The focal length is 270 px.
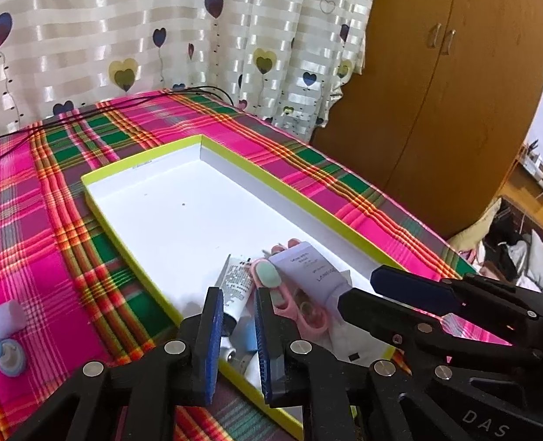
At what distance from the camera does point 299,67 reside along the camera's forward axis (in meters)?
0.770

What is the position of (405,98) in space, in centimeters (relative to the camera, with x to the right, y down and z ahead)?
(49.8, -44.2, 82.7)

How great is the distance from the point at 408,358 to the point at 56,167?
0.385m

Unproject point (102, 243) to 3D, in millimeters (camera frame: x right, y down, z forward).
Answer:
(-143, 20, 197)

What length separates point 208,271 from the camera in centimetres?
20.2

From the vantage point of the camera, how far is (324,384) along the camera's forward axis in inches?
2.48

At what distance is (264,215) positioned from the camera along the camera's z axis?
10.45 inches

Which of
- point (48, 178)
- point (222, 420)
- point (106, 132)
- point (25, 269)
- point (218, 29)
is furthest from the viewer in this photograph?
point (218, 29)

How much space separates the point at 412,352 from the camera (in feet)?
0.293

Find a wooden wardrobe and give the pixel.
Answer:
(453, 78)

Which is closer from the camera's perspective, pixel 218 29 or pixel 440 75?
pixel 218 29

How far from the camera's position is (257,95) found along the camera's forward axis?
0.752 meters

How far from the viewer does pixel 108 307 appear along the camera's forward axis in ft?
0.523

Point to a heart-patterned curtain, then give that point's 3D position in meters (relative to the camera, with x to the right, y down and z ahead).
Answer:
(112,34), at (-0.299, -0.373, 0.369)

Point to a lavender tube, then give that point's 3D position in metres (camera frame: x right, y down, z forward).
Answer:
(315,275), at (0.030, 0.036, 0.178)

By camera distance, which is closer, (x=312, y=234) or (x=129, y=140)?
(x=312, y=234)

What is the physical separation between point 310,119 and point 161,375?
3.234 ft

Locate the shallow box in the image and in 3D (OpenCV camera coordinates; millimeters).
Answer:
[138, 176], at (-137, -47, 255)

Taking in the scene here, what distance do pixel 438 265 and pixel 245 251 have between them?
0.226 m

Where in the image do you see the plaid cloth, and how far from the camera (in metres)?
(25, 209), 0.196 metres

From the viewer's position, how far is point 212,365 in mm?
76

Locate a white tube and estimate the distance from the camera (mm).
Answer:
(239, 286), 180 mm

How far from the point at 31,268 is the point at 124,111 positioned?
0.346 m
